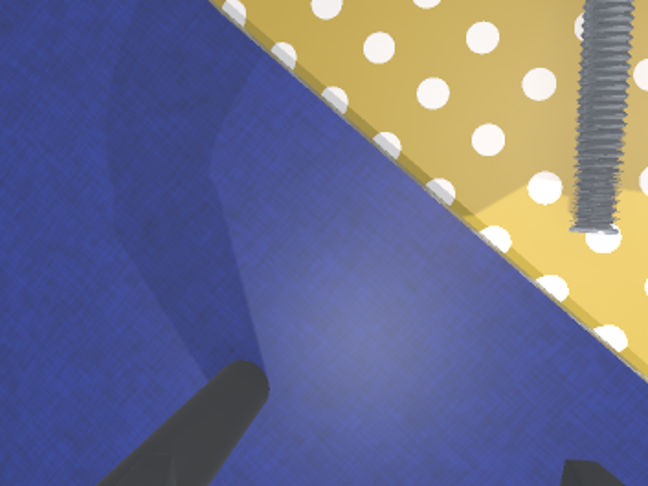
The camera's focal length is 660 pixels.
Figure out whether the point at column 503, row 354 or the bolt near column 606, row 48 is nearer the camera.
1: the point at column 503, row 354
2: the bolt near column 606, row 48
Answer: 2
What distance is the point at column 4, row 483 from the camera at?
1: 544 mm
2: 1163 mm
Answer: 2
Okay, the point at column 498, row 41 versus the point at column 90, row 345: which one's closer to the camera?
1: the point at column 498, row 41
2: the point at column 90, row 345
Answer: 1
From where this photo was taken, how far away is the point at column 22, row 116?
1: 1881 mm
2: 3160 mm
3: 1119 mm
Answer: 3
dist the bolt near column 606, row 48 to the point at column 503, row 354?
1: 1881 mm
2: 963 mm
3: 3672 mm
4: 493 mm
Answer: 2
